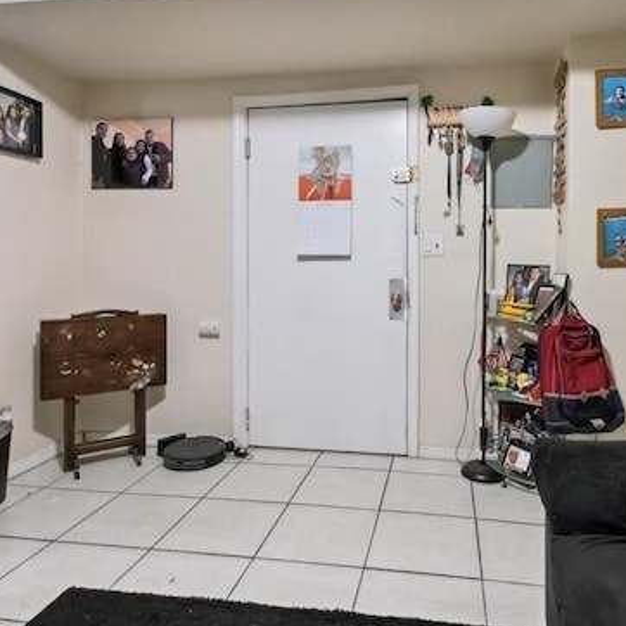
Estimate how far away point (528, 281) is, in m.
2.643
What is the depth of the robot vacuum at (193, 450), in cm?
270.5
